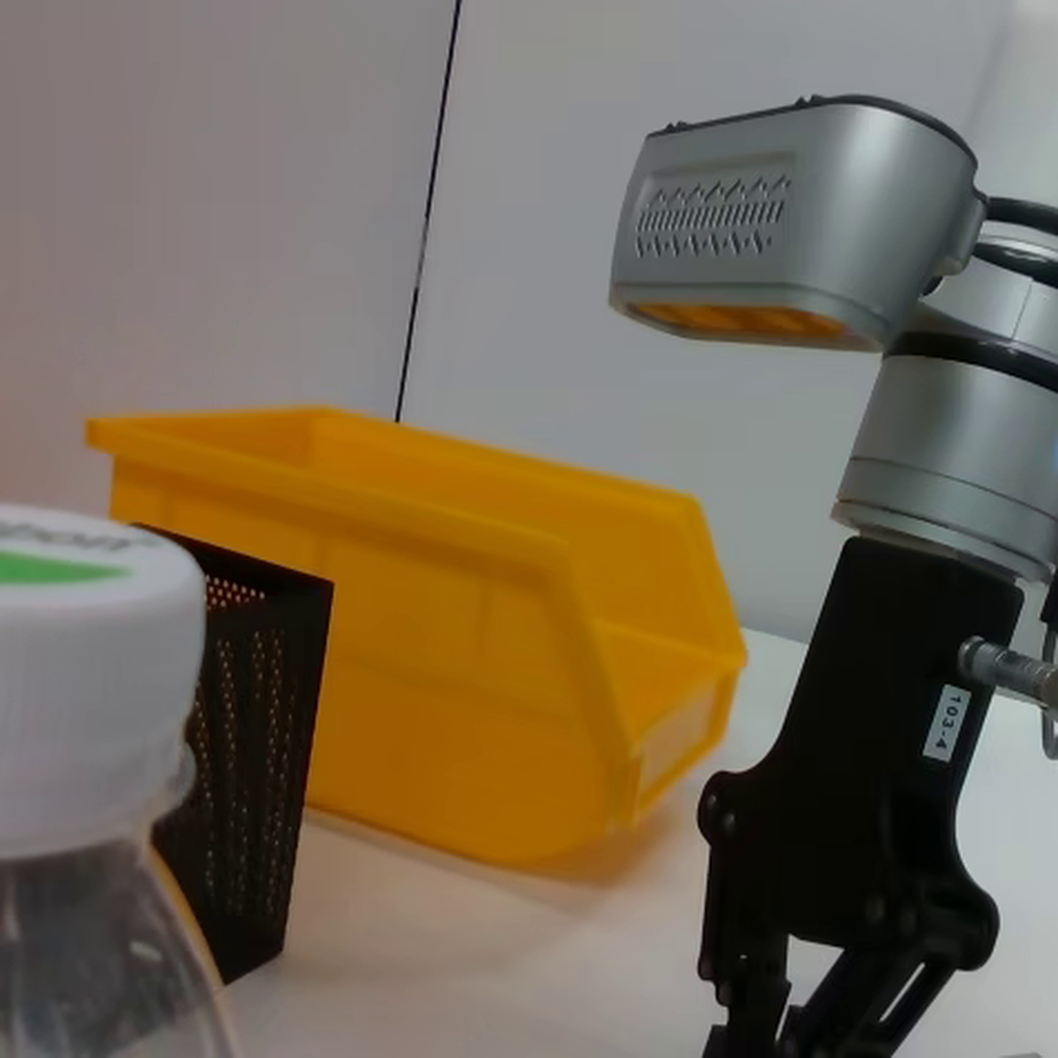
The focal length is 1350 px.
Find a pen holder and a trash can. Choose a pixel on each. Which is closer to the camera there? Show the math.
Pen holder: at (256, 736), depth ≈ 35.2 cm
Trash can: at (447, 636), depth ≈ 45.0 cm
Comparison: 35.2 < 45.0
Closer: pen holder
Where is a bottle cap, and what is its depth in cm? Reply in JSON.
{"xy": [67, 636], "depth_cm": 9.8}
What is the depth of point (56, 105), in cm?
56.9
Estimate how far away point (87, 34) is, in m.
0.57
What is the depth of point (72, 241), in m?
0.60
